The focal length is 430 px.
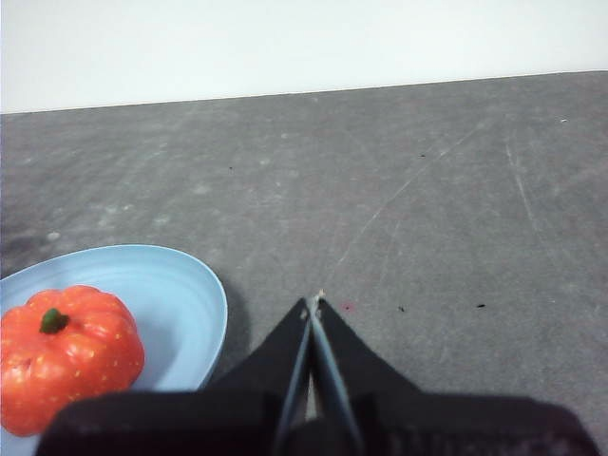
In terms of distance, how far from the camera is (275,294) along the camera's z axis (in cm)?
31.8

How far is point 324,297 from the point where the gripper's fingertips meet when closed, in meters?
0.176

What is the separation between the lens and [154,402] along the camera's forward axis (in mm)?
55

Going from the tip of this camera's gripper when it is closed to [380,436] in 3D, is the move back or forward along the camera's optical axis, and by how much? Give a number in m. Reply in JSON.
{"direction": "back", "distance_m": 0.078}

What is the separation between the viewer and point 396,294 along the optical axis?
306 millimetres

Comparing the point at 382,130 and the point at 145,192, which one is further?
the point at 382,130

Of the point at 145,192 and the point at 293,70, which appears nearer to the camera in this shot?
the point at 145,192

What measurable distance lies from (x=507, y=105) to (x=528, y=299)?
0.399 metres

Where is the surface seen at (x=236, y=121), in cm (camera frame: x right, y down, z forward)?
(-11.4, -16.0, 64.6)

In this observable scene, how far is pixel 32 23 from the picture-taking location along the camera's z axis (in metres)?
0.693

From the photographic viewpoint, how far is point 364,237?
1.202 ft

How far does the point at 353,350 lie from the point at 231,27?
701mm

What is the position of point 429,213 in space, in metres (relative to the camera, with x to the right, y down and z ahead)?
(0.108, -0.012, 0.390)

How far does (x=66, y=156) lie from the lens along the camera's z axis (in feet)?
1.906

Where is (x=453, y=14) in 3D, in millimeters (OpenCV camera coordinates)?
(219, -328, 666)

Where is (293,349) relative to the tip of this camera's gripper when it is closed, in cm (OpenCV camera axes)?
(-0.4, 0.1, -3.9)

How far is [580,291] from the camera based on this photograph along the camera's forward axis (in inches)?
11.57

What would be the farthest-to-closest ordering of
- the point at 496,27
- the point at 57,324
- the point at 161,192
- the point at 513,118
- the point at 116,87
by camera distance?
the point at 116,87 → the point at 496,27 → the point at 513,118 → the point at 161,192 → the point at 57,324

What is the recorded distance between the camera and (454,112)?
597 millimetres

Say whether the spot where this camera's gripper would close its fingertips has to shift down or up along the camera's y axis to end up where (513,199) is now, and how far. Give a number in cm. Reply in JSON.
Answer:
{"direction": "up", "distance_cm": 5.2}

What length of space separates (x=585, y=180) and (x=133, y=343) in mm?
418

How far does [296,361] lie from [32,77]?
2.832 ft

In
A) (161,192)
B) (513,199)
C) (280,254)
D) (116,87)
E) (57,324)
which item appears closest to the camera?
(57,324)

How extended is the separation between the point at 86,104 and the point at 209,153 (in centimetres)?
37.2

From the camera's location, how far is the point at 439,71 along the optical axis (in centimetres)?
71.7

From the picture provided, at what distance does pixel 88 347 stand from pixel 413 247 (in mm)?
241

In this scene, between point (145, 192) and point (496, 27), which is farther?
point (496, 27)
